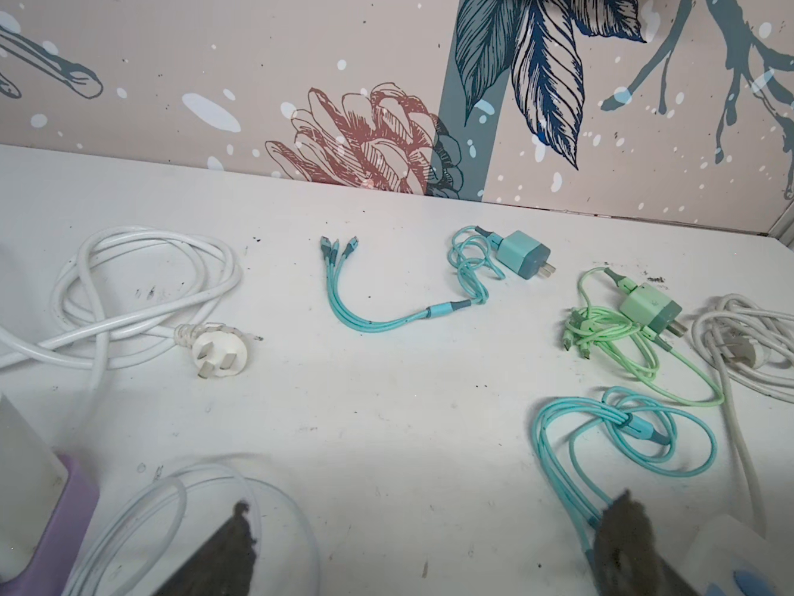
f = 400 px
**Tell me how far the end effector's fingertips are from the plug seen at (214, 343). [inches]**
8.8 in from the fingertips.

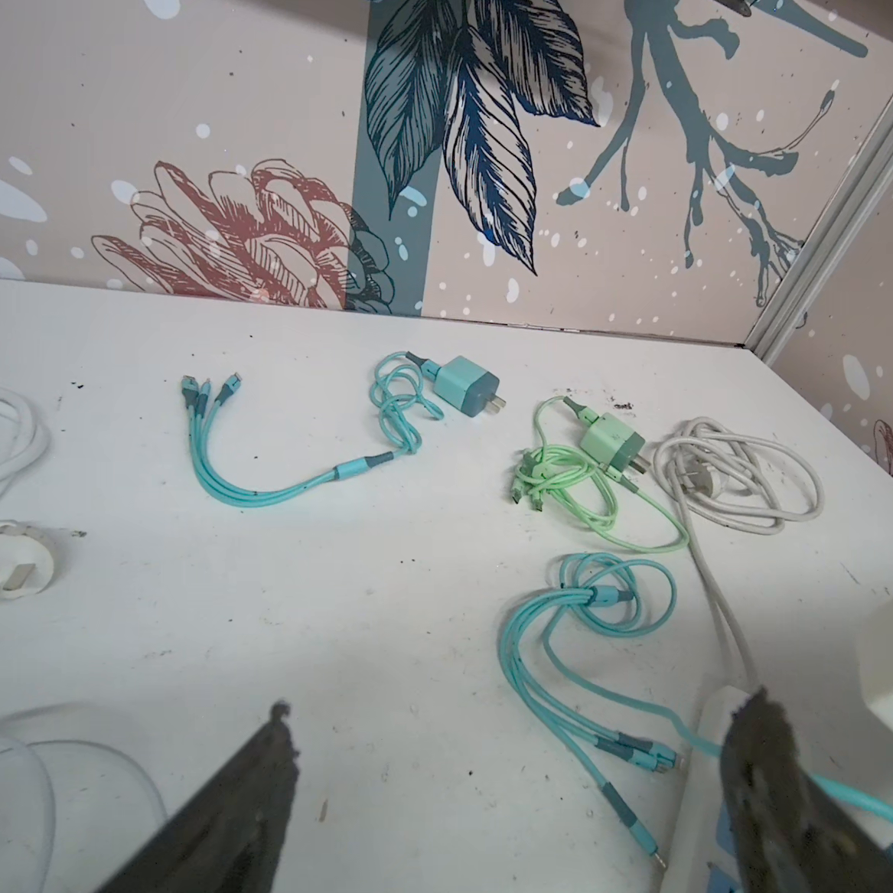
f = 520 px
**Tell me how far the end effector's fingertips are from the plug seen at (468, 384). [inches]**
14.6 in from the fingertips.

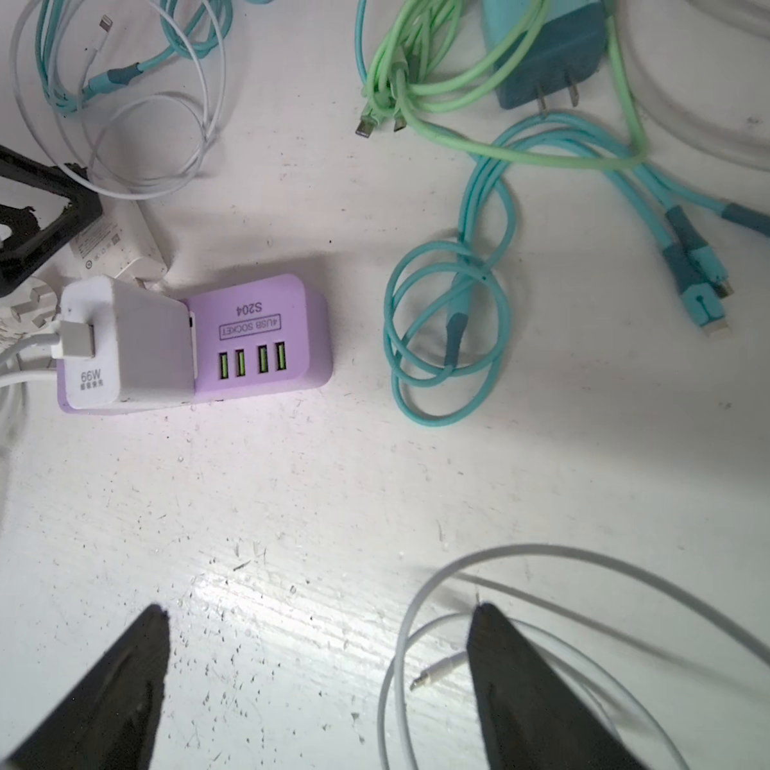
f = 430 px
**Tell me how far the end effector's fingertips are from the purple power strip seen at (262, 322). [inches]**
5.5 in from the fingertips.

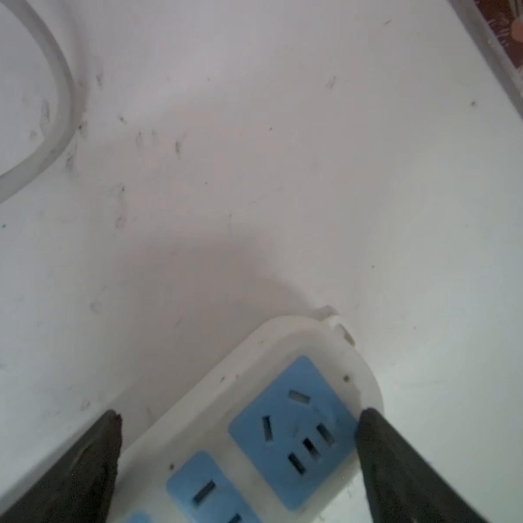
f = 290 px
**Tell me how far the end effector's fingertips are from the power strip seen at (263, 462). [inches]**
0.5 in from the fingertips.

